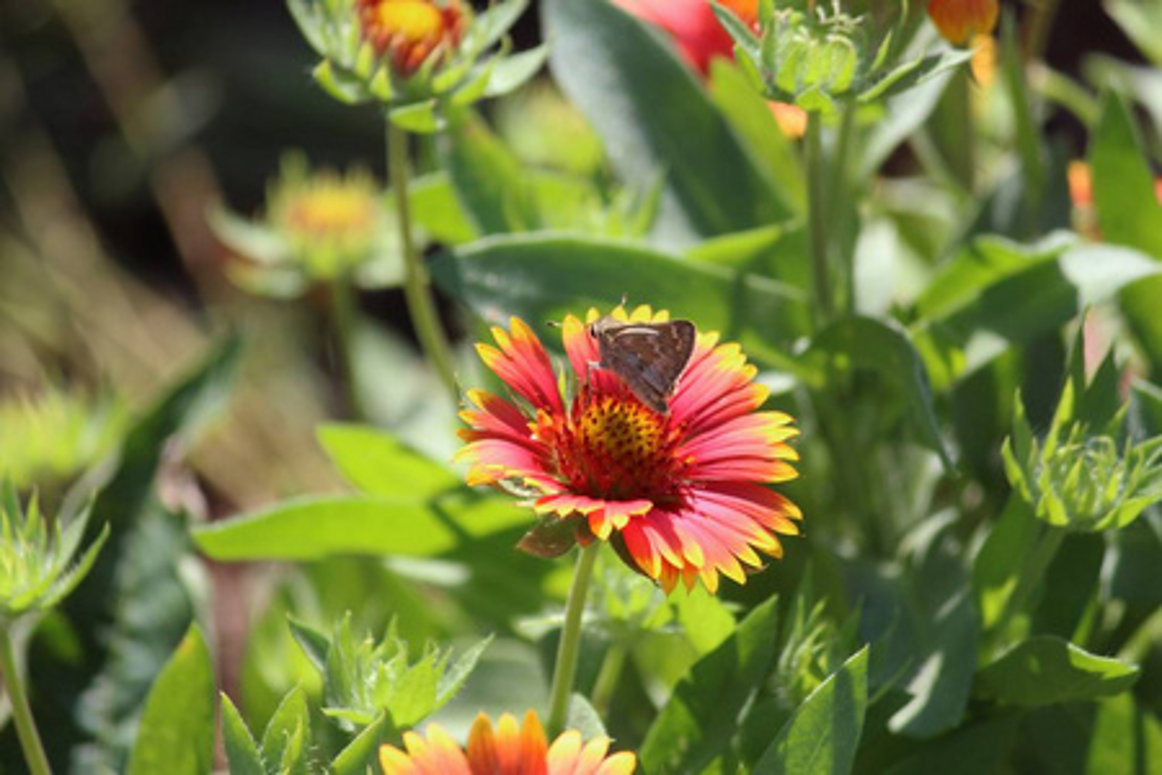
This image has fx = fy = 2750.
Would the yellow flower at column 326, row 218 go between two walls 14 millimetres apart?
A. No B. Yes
A

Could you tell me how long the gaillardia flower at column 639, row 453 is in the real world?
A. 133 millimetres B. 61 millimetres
B

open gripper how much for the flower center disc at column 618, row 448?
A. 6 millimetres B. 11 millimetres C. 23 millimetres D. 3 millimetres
C

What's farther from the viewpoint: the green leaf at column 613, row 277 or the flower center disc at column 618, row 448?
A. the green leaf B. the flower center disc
A

